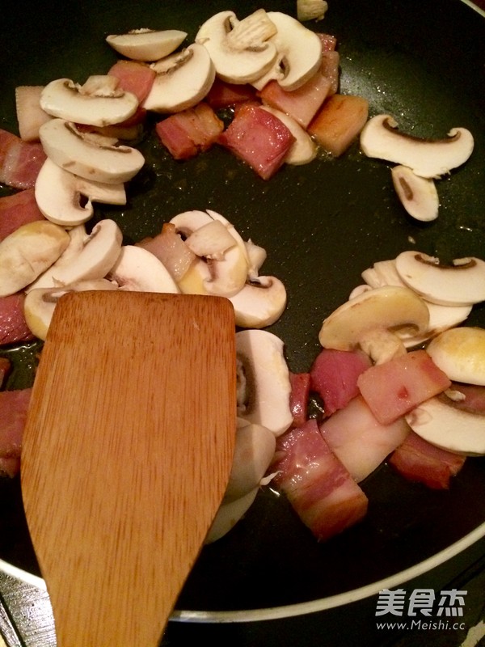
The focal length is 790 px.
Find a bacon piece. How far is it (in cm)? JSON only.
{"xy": [316, 483], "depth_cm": 24.8}
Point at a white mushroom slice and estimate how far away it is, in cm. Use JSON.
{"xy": [415, 147], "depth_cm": 29.5}
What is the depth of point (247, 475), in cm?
23.6
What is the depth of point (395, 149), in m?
0.30
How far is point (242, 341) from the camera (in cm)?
26.4
